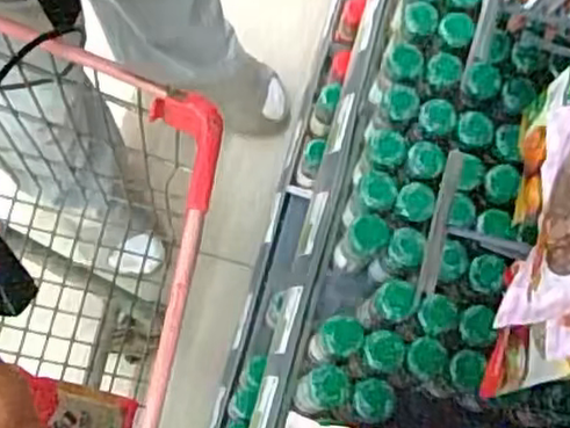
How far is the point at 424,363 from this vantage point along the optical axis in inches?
28.51

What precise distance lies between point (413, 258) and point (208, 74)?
544mm

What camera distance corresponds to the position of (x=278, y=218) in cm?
107.3

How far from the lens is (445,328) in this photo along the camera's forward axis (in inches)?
29.14

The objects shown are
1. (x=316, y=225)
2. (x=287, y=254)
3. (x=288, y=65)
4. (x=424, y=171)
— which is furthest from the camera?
(x=288, y=65)

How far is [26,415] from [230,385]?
0.490 meters

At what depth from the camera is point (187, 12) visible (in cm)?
103.3

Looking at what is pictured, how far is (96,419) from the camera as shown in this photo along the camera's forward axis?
2.068ft

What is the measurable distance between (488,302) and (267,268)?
36.5 centimetres

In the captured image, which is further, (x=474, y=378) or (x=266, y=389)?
(x=266, y=389)

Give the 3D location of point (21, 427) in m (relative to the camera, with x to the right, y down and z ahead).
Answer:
(-0.184, 0.149, 0.511)

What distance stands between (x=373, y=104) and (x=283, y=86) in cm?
45.2

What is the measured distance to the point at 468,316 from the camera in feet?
2.448

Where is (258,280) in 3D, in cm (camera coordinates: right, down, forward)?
(-3.7, 9.1, 104.3)

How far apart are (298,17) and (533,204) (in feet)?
2.508

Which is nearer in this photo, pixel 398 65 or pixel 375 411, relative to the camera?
pixel 375 411

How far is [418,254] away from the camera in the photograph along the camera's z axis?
0.753 meters

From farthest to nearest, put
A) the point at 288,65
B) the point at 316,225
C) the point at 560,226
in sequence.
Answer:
the point at 288,65, the point at 316,225, the point at 560,226

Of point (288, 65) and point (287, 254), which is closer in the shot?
point (287, 254)

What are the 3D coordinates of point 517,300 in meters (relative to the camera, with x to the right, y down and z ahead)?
(0.132, 0.050, 0.443)

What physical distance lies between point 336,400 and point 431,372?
9.6 cm

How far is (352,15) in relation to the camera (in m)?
1.090

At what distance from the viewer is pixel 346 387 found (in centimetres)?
71.8
